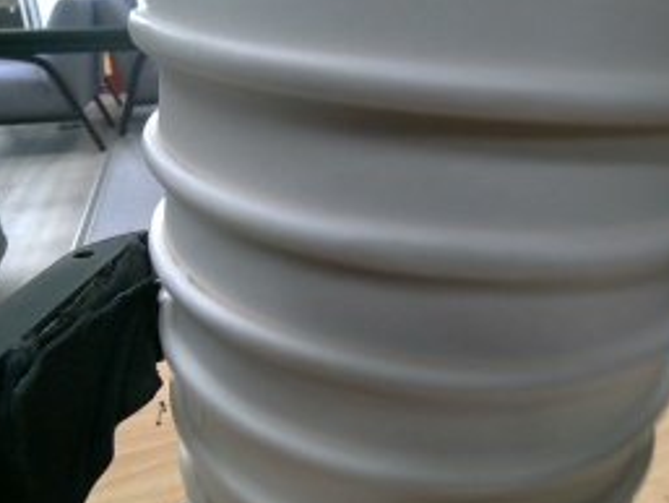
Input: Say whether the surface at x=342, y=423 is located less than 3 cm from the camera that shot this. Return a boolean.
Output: False
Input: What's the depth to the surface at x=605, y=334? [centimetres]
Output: 5.3 cm.
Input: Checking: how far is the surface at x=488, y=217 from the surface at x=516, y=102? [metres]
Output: 0.010 m.
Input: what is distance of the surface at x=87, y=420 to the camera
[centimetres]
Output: 7.6 cm.
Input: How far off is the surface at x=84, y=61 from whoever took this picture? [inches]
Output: 125.5 in.
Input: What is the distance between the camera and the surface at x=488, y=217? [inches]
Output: 1.8 in.
